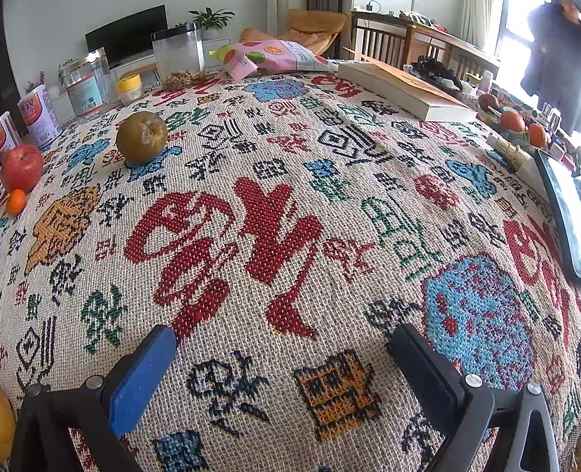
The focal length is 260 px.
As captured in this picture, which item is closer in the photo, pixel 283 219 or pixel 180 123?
pixel 283 219

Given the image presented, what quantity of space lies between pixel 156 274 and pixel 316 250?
0.298 ft

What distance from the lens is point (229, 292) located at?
12.2 cm

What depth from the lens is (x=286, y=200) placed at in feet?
0.542

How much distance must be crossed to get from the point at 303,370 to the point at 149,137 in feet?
0.671

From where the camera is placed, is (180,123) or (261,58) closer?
(180,123)

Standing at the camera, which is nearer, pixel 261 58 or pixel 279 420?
pixel 279 420

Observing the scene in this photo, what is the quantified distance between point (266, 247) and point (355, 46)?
2382mm

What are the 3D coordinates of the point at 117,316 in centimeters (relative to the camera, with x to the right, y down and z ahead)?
(-9.3, 4.2, 10.9)

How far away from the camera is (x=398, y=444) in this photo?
0.240 ft

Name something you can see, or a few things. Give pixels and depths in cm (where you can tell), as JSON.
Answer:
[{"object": "person", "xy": [560, 52]}, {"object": "book", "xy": [402, 89], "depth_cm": 28.0}, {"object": "brown-green fruit", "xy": [141, 136], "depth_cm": 17.4}, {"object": "snack bag", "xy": [274, 56], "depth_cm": 34.0}]

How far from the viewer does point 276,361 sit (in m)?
0.101

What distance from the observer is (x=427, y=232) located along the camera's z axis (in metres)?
0.149

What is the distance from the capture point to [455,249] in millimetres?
141

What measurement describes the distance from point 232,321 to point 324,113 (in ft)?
0.776

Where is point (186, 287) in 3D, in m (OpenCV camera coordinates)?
(-0.054, 0.026, 0.123)

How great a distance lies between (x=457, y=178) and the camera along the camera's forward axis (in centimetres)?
19.3

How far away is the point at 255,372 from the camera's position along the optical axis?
97 mm
